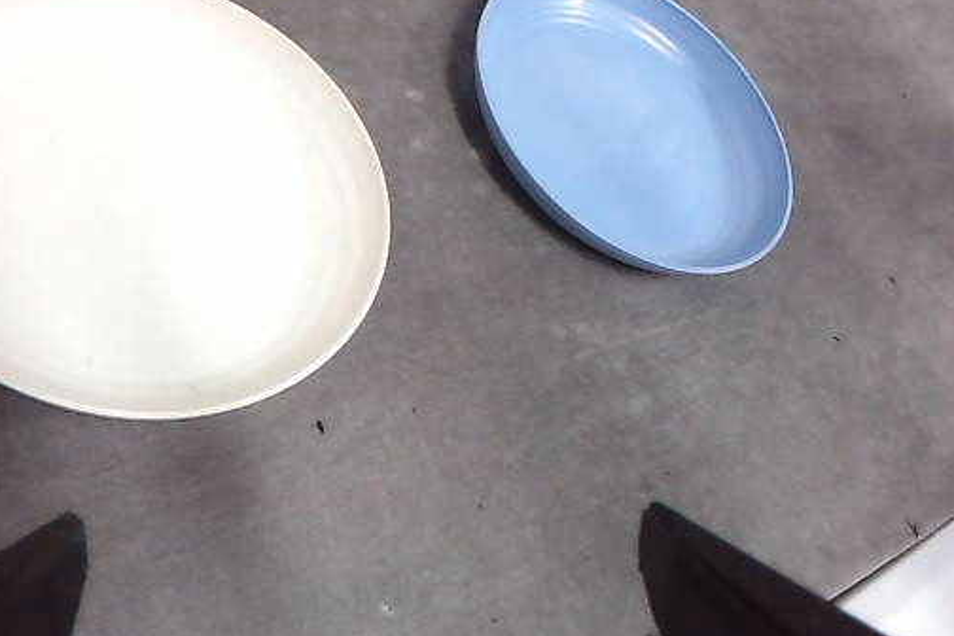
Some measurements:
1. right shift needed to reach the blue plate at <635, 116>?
Yep
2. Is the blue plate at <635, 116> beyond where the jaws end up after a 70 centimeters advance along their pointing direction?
Nope
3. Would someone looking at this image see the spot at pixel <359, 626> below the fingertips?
Yep
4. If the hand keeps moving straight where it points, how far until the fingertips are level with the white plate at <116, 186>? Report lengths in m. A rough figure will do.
0.24 meters
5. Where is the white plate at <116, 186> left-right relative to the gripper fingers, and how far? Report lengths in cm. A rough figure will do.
10 centimeters to the left
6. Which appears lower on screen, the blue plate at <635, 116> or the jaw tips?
The jaw tips
